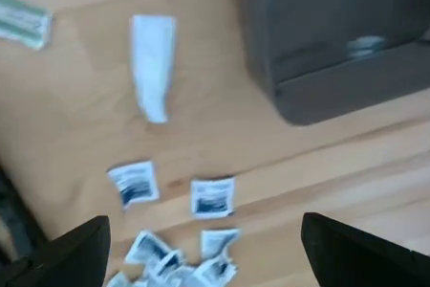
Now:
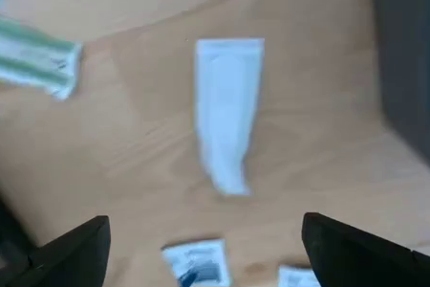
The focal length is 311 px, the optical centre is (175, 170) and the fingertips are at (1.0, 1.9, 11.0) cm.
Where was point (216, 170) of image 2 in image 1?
[146, 107]
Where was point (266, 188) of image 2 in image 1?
[180, 121]
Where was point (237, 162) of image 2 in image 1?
[160, 101]
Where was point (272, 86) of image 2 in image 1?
[181, 49]
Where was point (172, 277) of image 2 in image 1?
[115, 192]
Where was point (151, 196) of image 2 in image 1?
[100, 128]
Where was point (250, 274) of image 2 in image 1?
[172, 188]
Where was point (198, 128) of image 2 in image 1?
[134, 77]
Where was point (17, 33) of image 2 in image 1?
out of view
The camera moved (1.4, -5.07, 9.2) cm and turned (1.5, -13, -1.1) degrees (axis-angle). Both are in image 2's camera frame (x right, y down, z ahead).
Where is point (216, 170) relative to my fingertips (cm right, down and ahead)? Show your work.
In image 1: (146, 107)
Lens distortion: small
Corrected for the turn = (146, 107) rotated by (-1.5, 13, 1.1) degrees = (218, 115)
Shift in y = 115 − 170 = -55 px
Pixels from centre = 115 − 170 = -55 px
Depth = (focal length × move down − pixels from centre × move ahead) ÷ shift = (311 × (-5.07) − (-55) × 9.2) ÷ (-55) = (-1576.77 − (-506)) ÷ (-55) = -1070.77 ÷ (-55) = 19.5 cm
Right of the camera = (x − centre x) × depth ÷ focal length = (216 − 175) × 19.5 ÷ 311 = 2.6 cm
Down from the camera = (y − centre y) × depth ÷ focal length = (170 − 170) × 19.5 ÷ 311 = 0.0 cm
From the fingertips = (right, down, depth) − fingertips = (2.6, 0.0, 19.5) − (1.0, 1.9, 11.0) = (1.6, -1.9, 8.5) cm
Is that point where the fingertips would close? no
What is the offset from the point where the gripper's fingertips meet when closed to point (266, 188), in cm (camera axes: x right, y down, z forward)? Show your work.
In image 1: (180, 121)
Lens distortion: small
Corrected for the turn = (180, 121) rotated by (-1.5, 13, 1.1) degrees = (253, 129)
Shift in y = 129 − 188 = -59 px
Pixels from centre = 129 − 170 = -41 px
Depth = (focal length × move down − pixels from centre × move ahead) ÷ shift = (311 × (-5.07) − (-41) × 9.2) ÷ (-59) = (-1576.77 − (-377.2)) ÷ (-59) = -1199.57 ÷ (-59) = 20.3 cm
Right of the camera = (x − centre x) × depth ÷ focal length = (266 − 175) × 20.3 ÷ 311 = 5.9 cm
Down from the camera = (y − centre y) × depth ÷ focal length = (188 − 170) × 20.3 ÷ 311 = 1.2 cm
From the fingertips = (right, down, depth) − fingertips = (5.9, 1.2, 20.3) − (1.0, 1.9, 11.0) = (4.9, -0.7, 9.3) cm
Is that point where the fingertips would close? no
